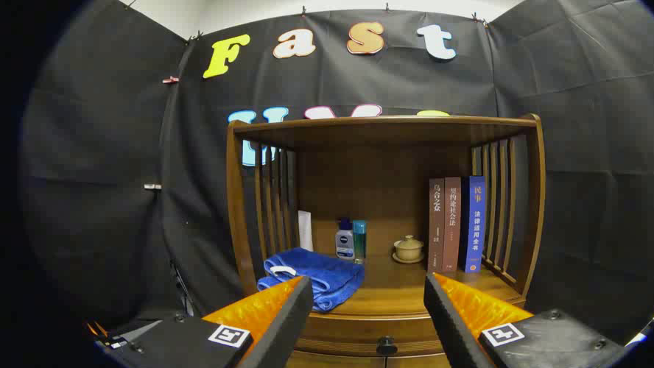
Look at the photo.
- What's farther from the viewpoint: the drawer @ (372, 333) or the bench @ (401, 288)?
(a) the bench (b) the drawer
- a
- What's farther from the viewpoint: the books @ (456, 223) or pixel (377, 213)?
(a) the books @ (456, 223) (b) pixel (377, 213)
- b
- What's farther from the viewpoint: pixel (483, 98) or the blue towel @ (317, 275)?
(a) the blue towel @ (317, 275) (b) pixel (483, 98)
- b
- What's farther from the viewpoint: pixel (336, 46) or pixel (553, 55)?
(a) pixel (336, 46) (b) pixel (553, 55)
- a
- What's farther from the viewpoint: pixel (237, 224) or pixel (504, 77)?
(a) pixel (504, 77) (b) pixel (237, 224)
- a
- Distance between the blue towel @ (317, 275) and the drawer @ (372, 333) please
(a) 8.1 centimeters (b) 11.9 centimeters (c) 17.5 centimeters
- c
